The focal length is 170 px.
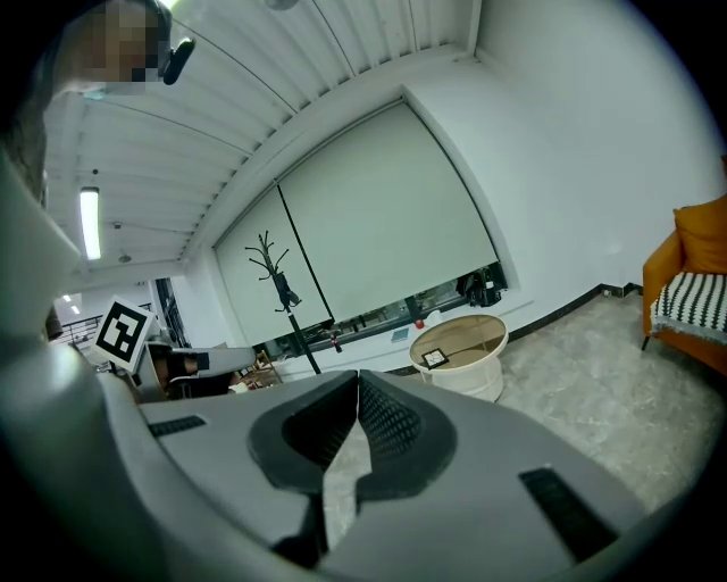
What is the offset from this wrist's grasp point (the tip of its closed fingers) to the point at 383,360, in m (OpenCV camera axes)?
(0.214, 0.627, 1.451)

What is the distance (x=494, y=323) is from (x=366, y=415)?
118.3cm

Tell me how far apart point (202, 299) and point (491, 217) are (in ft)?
13.710

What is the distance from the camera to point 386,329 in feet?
5.935

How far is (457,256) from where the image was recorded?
1376 mm

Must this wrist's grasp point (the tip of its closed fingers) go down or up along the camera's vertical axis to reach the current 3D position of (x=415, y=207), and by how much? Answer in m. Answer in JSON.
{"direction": "up", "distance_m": 0.780}

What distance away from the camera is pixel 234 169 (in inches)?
63.87

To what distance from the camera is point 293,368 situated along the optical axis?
1.982m

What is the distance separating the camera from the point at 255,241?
6.726 feet

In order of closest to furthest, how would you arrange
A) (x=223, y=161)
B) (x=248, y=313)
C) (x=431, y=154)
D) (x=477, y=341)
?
1. (x=477, y=341)
2. (x=431, y=154)
3. (x=223, y=161)
4. (x=248, y=313)

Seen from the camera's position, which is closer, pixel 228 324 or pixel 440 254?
pixel 440 254

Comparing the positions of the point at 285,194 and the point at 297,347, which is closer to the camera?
the point at 285,194

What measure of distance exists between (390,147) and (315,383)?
1.933 metres

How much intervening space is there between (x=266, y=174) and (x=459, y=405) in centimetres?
247.4

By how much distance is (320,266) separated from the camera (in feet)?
5.906

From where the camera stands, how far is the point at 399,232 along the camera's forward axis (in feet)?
4.914

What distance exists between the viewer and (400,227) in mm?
1487

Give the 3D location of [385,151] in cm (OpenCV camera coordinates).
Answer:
(23.2, -131.8, 139.2)

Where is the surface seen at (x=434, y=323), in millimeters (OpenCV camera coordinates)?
(627, 295, 1405)

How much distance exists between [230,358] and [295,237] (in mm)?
1905

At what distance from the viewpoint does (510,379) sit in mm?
852

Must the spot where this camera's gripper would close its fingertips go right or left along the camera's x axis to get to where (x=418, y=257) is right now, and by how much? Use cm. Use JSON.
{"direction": "right", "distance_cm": 51.6}

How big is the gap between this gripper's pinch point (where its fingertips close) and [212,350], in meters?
0.158

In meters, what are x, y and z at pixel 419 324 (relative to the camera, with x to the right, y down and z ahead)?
(0.513, 0.312, 1.462)

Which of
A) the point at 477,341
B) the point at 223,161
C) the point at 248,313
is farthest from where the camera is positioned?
the point at 248,313

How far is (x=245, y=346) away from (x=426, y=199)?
318.7 cm

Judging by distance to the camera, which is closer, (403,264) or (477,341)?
(477,341)
